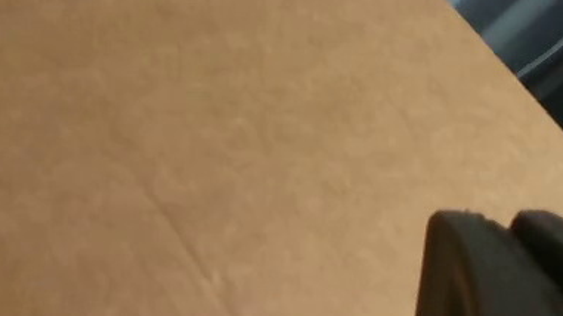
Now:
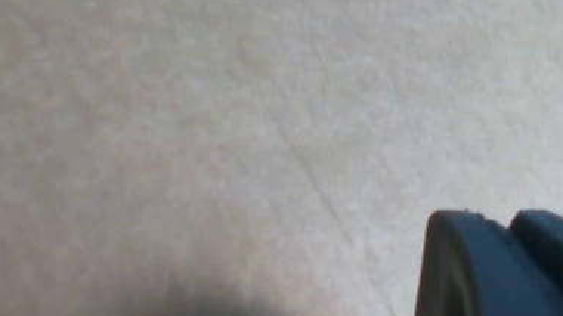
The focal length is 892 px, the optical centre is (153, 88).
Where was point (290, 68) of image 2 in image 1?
[160, 140]
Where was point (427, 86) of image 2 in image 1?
[295, 135]
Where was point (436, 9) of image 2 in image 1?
[310, 67]
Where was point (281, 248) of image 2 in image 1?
[144, 286]
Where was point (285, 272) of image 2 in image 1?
[146, 304]
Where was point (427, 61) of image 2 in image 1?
[297, 114]
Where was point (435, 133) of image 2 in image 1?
[299, 175]
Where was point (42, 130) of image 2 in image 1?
out of view
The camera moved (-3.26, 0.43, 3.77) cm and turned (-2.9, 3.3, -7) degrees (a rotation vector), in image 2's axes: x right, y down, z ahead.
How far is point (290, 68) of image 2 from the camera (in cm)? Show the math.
In image 1: (160, 140)
Lens distortion: small
Corrected for the turn = (160, 140) rotated by (2.9, -3.3, 7) degrees = (105, 92)
Disparity in x = 105 - 290 = -185 px
Pixels from centre = 105 - 153 = -48 px
Depth = (focal length * move right - pixels from centre * move ahead) / disparity = (892 * (-3.26) - (-48) * 3.77) / (-185) = (-2907.92 - (-180.96)) / (-185) = -2726.96 / (-185) = 14.7 cm
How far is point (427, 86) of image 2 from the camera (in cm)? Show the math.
In image 1: (295, 135)
Lens distortion: small
Corrected for the turn = (295, 135) rotated by (2.9, -3.3, 7) degrees = (239, 103)
Disparity in x = 239 - 427 = -188 px
Pixels from centre = 239 - 153 = 86 px
Depth = (focal length * move right - pixels from centre * move ahead) / disparity = (892 * (-3.26) - 86 * 3.77) / (-188) = (-2907.92 - 324.22) / (-188) = -3232.14 / (-188) = 17.2 cm
